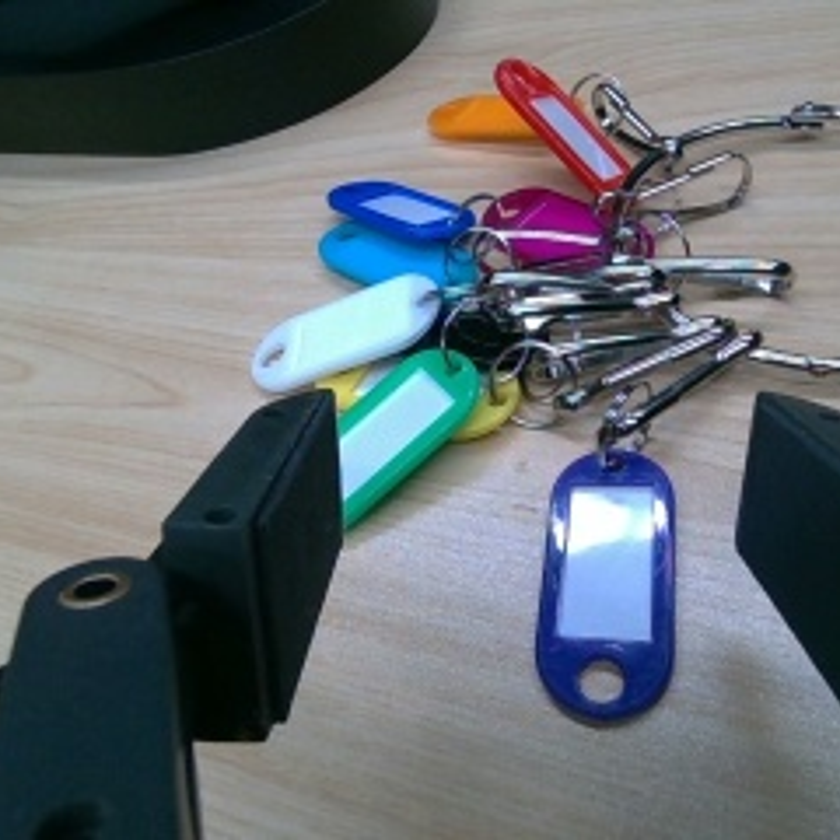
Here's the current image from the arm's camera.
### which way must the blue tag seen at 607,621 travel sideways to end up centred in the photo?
left

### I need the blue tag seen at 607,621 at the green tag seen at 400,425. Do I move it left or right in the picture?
left

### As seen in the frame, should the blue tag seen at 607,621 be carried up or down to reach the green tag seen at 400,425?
up

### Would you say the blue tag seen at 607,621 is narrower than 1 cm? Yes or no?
no

